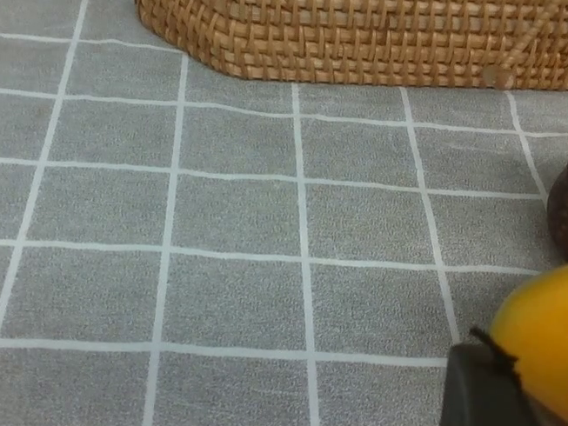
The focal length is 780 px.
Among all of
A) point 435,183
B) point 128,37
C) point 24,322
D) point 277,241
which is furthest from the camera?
point 128,37

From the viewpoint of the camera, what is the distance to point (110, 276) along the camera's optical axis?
0.827 feet

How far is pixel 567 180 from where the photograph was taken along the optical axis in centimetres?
26.5

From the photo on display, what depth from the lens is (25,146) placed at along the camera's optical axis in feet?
0.95

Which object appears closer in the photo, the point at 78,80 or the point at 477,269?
the point at 477,269

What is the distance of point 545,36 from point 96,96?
0.615 ft

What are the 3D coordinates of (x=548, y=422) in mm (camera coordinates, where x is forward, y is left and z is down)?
(235, -78, 62)

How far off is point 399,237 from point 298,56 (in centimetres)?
9.4

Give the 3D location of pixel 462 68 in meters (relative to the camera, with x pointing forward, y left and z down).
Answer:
(0.339, -0.076, -0.062)

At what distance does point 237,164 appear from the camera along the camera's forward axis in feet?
0.97

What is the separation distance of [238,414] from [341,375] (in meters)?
0.03

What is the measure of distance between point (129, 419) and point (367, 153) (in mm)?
145

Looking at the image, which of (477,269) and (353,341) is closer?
(353,341)

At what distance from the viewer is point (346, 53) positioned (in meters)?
0.33

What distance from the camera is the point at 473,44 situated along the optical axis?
33.0 centimetres

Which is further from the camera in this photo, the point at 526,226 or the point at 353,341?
the point at 526,226

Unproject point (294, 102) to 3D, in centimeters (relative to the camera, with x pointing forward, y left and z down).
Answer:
(32.8, -0.4, -4.7)

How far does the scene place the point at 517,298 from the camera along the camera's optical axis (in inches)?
8.95

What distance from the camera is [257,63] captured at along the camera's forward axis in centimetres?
32.7

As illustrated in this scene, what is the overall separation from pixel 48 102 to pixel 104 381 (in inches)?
5.15

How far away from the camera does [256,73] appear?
0.33 meters

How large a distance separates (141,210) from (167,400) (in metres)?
0.08

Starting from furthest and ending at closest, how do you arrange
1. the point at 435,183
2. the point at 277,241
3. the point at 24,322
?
the point at 435,183 > the point at 277,241 > the point at 24,322
